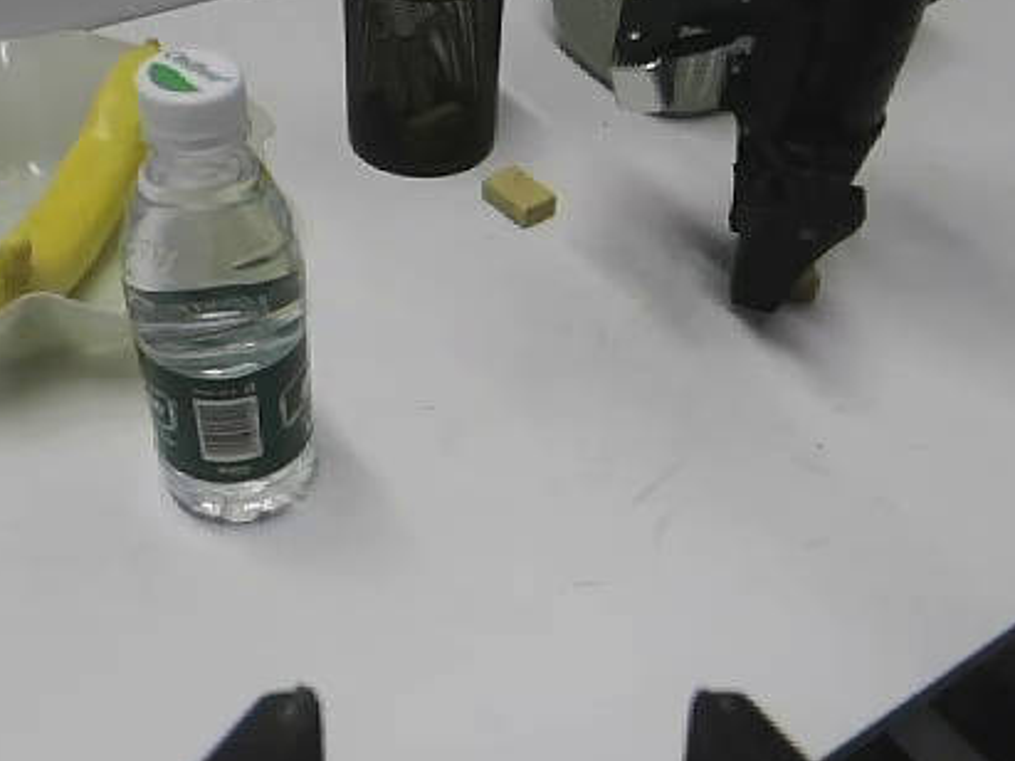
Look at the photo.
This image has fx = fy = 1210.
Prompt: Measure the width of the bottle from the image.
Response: 56 mm.

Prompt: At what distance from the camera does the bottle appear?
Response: 372 mm.

